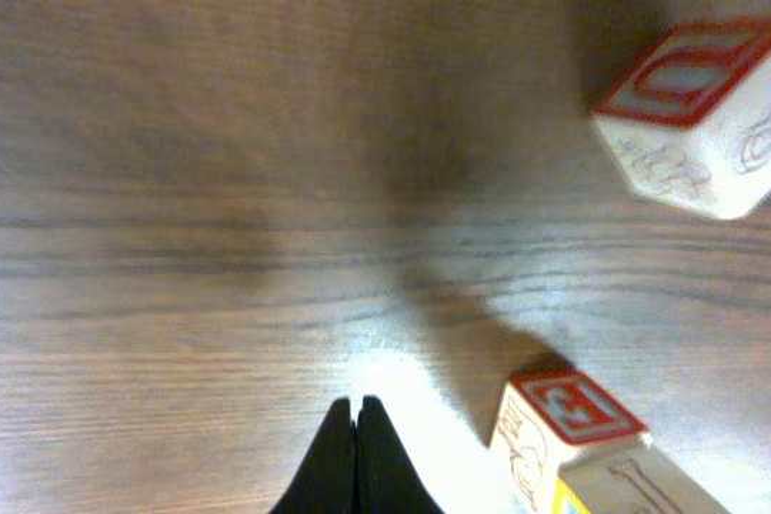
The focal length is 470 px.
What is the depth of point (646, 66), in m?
0.112
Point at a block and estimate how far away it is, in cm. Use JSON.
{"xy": [564, 423], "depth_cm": 13.2}
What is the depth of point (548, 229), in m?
0.129
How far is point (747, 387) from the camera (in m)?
0.194
